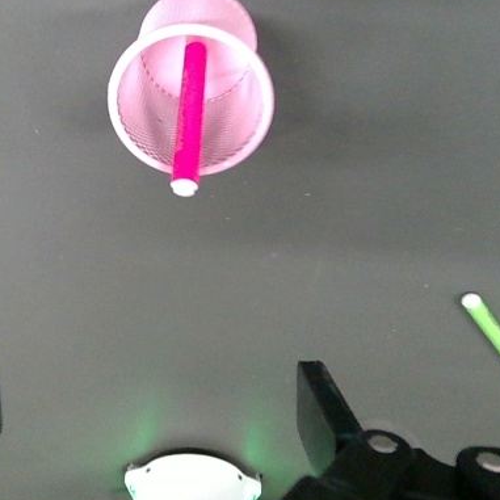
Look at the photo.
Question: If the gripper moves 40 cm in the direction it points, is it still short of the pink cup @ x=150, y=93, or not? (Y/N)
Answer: N.

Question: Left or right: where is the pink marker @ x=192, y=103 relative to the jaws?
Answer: Right.

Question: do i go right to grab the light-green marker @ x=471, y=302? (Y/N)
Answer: Y.

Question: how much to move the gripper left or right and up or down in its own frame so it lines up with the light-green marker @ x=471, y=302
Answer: 28.1 cm to the right, 5.7 cm down.

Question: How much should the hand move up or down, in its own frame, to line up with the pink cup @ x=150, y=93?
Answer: 12.2 cm up.

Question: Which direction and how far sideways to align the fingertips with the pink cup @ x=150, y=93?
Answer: 1.3 cm to the left.

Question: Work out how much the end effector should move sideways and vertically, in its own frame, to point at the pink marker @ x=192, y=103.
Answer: 1.6 cm to the right, 10.9 cm up.

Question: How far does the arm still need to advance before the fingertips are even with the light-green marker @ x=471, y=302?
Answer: 30.6 cm.

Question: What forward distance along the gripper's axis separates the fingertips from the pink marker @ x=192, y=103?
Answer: 14.3 cm.

